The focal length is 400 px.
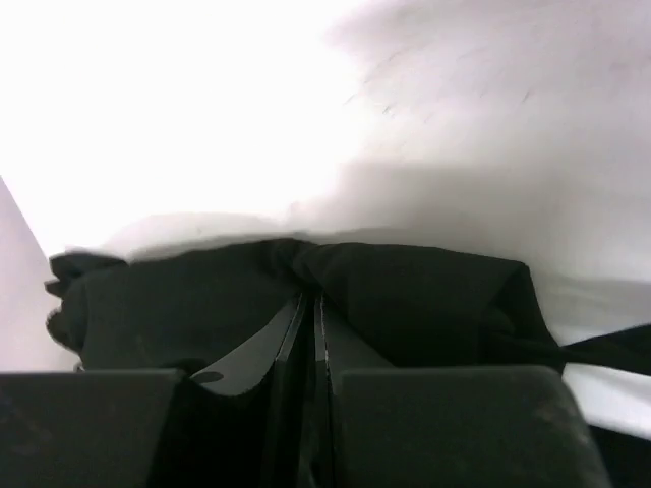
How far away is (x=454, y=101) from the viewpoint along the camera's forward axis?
0.100 meters

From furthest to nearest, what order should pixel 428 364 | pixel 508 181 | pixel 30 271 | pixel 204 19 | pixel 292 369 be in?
1. pixel 30 271
2. pixel 204 19
3. pixel 428 364
4. pixel 508 181
5. pixel 292 369

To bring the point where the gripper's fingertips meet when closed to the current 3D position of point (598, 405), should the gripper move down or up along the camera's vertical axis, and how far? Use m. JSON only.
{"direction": "down", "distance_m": 0.025}

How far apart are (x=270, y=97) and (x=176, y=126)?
0.067 metres

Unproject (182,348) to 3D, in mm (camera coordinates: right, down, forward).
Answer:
(-81, 57, 225)

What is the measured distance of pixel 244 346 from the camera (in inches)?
3.66

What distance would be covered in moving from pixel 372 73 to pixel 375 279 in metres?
0.061

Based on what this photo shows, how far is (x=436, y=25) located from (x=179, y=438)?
0.326 ft

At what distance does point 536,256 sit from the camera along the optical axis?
10.4 centimetres

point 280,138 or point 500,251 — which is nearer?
point 500,251

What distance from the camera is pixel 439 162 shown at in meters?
0.110

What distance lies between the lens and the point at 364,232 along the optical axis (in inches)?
5.47

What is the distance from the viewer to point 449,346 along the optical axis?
0.383 ft

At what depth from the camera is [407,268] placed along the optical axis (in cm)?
12.4

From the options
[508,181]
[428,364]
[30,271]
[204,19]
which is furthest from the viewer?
[30,271]

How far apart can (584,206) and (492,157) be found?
2.4cm

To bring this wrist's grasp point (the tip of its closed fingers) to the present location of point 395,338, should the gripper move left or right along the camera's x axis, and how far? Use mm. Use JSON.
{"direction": "right", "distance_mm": 26}

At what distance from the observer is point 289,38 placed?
12.2cm

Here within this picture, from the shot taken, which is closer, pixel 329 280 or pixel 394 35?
pixel 394 35

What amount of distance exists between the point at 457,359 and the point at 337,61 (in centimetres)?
9.3

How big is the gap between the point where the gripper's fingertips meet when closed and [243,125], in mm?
72

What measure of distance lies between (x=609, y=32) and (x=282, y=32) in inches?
3.40

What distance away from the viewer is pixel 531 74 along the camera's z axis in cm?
8.6

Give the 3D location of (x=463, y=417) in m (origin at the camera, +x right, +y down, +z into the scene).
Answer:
(0.011, 0.013, 0.031)

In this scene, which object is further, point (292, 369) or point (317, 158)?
point (317, 158)

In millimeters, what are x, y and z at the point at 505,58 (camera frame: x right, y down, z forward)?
(39, -42, 88)

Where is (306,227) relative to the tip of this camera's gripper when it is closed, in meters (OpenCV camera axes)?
(-0.003, -0.027, 0.009)
